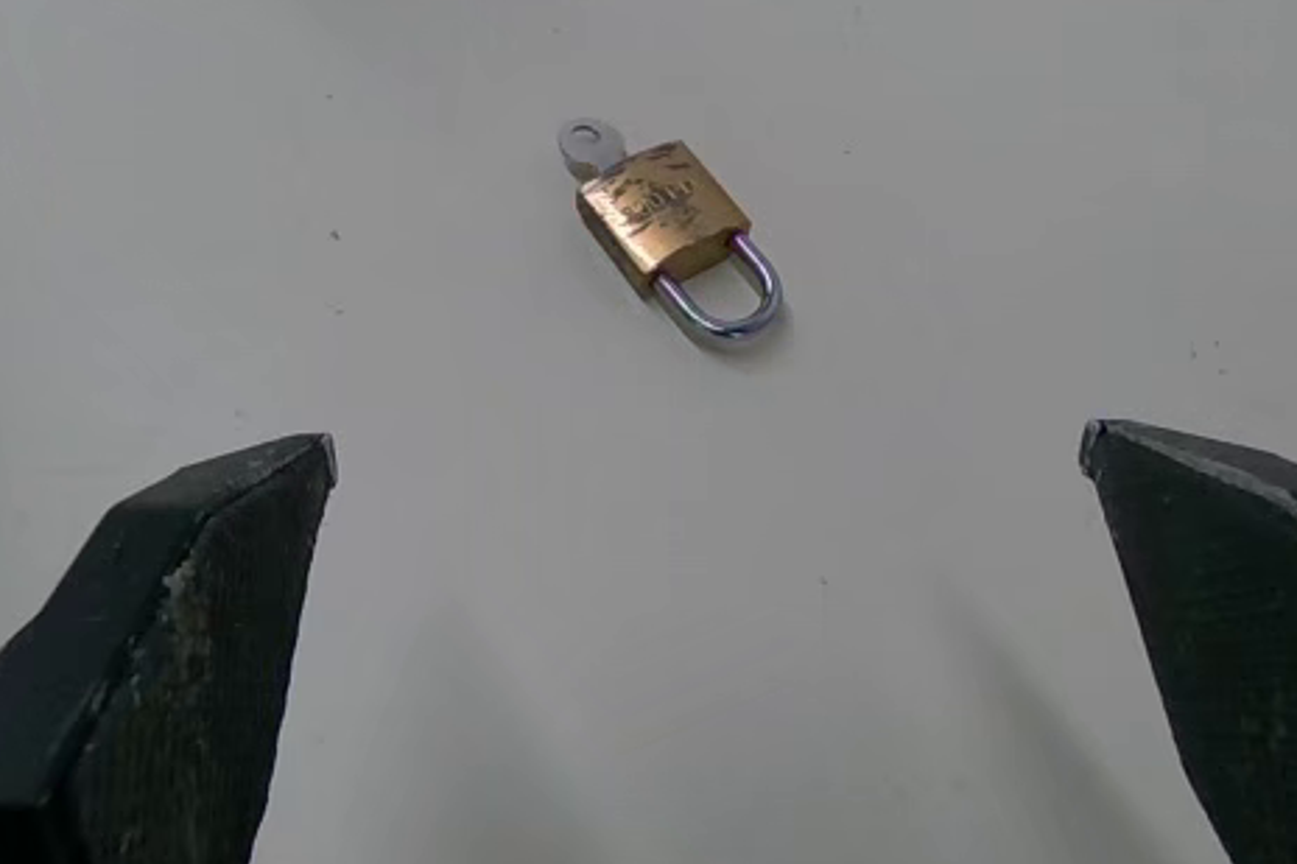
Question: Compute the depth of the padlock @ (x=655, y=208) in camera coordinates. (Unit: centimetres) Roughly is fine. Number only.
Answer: 20

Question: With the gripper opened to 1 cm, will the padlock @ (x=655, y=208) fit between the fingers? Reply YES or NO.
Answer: NO.

